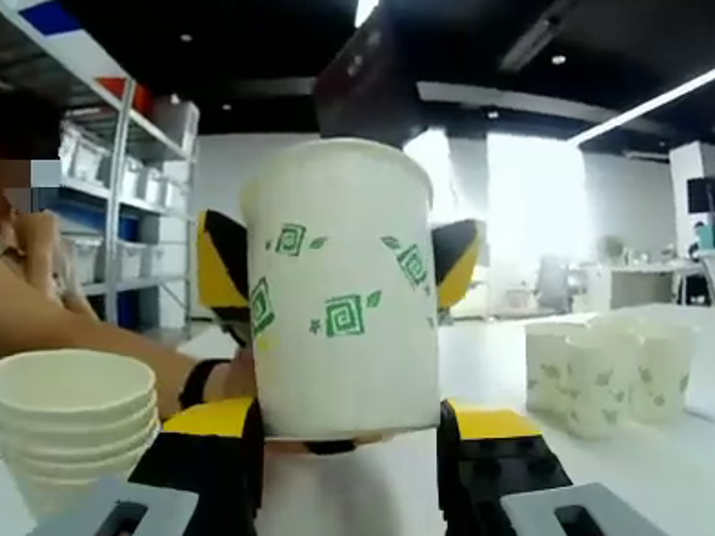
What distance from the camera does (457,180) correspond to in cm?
488.1

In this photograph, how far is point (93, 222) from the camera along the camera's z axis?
199.4 cm

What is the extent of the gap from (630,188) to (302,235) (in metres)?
6.697

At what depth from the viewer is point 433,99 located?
4.163 meters

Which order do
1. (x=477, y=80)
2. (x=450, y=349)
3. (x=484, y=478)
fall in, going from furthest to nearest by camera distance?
(x=477, y=80) → (x=450, y=349) → (x=484, y=478)

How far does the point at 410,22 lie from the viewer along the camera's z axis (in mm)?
2828

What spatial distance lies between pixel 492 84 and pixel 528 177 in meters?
1.632

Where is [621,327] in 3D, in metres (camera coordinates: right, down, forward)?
(0.251, 0.064, 0.305)

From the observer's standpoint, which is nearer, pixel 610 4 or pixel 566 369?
pixel 566 369

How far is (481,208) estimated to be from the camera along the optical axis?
15.976ft

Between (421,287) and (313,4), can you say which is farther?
(313,4)

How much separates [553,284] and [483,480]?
367.4cm

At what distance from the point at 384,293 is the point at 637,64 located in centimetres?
454.3

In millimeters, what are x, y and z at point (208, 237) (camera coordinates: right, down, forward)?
(-53, -10, 129)

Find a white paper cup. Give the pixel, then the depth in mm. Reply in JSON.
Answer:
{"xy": [342, 287], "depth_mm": 103}

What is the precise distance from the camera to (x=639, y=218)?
496.1 cm

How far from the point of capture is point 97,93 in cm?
162.9

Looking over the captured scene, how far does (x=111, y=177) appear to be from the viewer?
6.240 ft
